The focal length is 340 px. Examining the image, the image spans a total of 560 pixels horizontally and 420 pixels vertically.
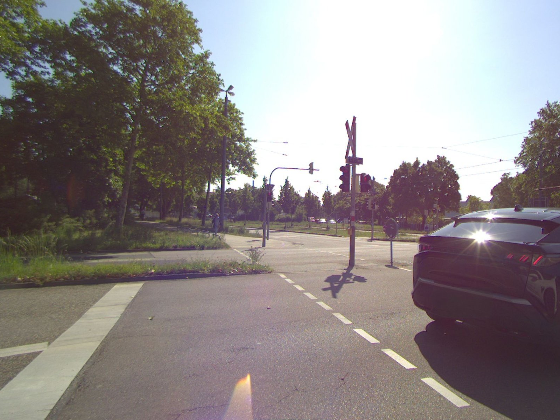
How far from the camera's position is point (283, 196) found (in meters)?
45.8

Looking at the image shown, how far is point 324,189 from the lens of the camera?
5413 centimetres

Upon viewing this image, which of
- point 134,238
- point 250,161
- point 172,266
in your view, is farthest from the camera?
point 250,161

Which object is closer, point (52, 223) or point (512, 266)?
point (512, 266)

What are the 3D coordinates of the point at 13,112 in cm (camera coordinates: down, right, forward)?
(-666, -1887, 2510)

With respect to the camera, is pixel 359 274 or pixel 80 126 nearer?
pixel 359 274

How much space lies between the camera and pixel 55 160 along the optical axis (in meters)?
22.6

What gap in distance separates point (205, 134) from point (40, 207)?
35.4ft

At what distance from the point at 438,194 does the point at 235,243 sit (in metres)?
48.2

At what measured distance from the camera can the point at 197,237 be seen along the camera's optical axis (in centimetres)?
1686

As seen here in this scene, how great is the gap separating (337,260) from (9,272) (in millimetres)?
8218

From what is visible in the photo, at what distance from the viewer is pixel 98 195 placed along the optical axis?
28846 mm

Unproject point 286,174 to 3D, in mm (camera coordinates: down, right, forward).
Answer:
(-4509, 915, 46118)

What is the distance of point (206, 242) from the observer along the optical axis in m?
16.7

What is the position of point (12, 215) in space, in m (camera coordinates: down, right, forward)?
(0.29, -14.12, 18.73)

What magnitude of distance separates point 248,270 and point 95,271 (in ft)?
10.7

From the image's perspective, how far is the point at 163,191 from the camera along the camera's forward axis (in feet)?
203

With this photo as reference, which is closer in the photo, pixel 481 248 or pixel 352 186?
pixel 481 248

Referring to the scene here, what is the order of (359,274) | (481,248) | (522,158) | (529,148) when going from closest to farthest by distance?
(481,248), (359,274), (529,148), (522,158)

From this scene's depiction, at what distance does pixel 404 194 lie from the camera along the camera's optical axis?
5914 centimetres

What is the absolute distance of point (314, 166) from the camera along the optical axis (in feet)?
89.4

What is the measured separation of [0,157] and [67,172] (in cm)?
395

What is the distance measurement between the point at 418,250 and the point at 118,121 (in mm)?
18683
